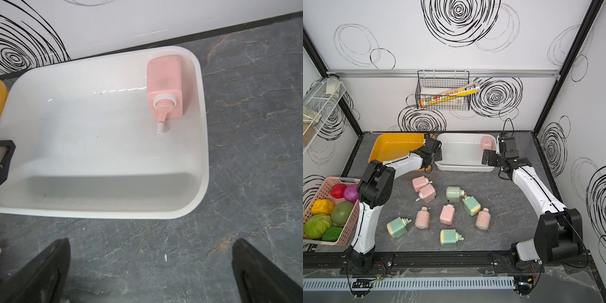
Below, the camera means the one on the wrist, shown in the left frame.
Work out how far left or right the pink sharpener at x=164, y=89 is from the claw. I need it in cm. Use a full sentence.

The left/right gap between the gripper fingers and the pink sharpener at x=164, y=89 measures 1.9 cm right.

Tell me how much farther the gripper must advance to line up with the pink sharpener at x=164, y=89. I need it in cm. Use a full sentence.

Depth-wise, along the approach, the pink sharpener at x=164, y=89 lies in front of the fingers by 19.1 cm.

